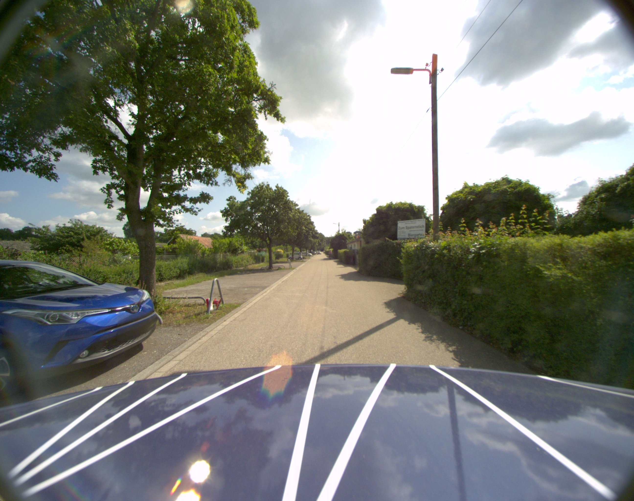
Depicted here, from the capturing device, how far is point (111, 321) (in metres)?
2.97

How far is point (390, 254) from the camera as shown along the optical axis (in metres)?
12.0

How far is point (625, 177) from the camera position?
10.3 m

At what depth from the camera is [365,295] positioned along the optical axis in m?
8.22

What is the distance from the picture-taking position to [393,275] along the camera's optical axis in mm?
11884

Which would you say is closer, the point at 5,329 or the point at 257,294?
the point at 5,329

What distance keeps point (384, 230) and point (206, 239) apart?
69.1 feet

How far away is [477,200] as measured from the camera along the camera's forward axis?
987 cm

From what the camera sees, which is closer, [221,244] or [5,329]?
[5,329]

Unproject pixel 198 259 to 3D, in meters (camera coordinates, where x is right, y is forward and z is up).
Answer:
(-10.69, 19.85, -0.56)

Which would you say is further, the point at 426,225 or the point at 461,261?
the point at 426,225

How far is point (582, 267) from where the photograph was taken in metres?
2.43

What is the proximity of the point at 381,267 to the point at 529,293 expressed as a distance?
9.77 m

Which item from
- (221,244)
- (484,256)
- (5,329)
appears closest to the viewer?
(5,329)

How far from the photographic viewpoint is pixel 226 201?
17738 millimetres

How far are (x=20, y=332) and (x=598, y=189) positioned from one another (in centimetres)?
1974

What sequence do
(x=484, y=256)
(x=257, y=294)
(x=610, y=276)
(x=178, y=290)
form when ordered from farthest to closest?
(x=178, y=290) → (x=257, y=294) → (x=484, y=256) → (x=610, y=276)

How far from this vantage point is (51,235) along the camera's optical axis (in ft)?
58.4

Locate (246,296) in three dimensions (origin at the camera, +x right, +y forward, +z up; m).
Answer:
(-2.79, 8.67, -1.69)

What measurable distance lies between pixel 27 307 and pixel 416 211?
14.8 m

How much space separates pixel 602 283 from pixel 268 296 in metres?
8.09

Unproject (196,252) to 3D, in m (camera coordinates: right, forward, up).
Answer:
(-10.27, 18.74, 0.05)

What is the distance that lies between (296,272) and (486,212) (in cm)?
1268
